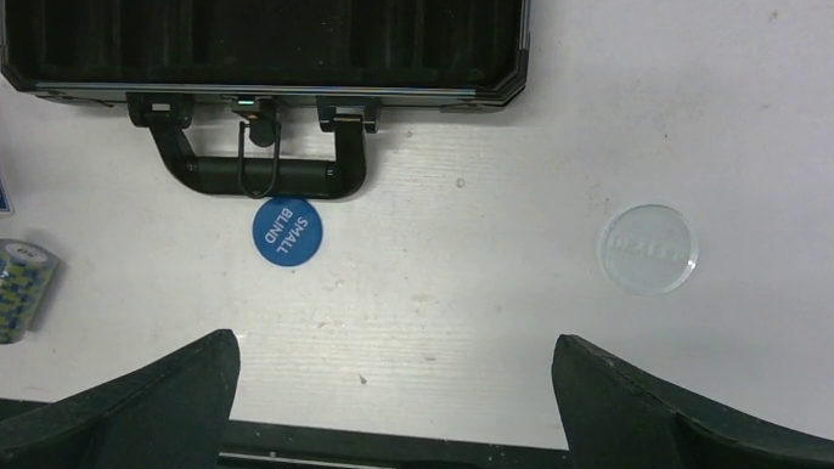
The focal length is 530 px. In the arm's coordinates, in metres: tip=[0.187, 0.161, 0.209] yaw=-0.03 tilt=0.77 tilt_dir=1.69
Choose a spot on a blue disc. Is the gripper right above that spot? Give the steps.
Blue disc: at (287, 231)
Going straight down, the gripper lands at: (442, 271)
Gap right in the image ≈ -0.106 m
Gap up in the image ≈ 0.026 m
Image right, in the arm's axes = (cos(yaw), sin(yaw)) = (cos(-0.03), sin(-0.03)) = (1.000, -0.030)
Image up, in the arm's axes = (-sin(yaw), cos(yaw)) = (0.030, 1.000)
Move = gap right × image right + gap up × image up = -0.106 × (1.000, -0.030) + 0.026 × (0.030, 1.000) = (-0.105, 0.029) m
Target = tip + move = (0.187, 0.161) + (-0.105, 0.029) = (0.082, 0.190) m
Distance to move = √((-0.105)² + 0.029²) = 0.109 m
Lined up (within 0.02 m)? 0.109 ≥ 0.02, so no
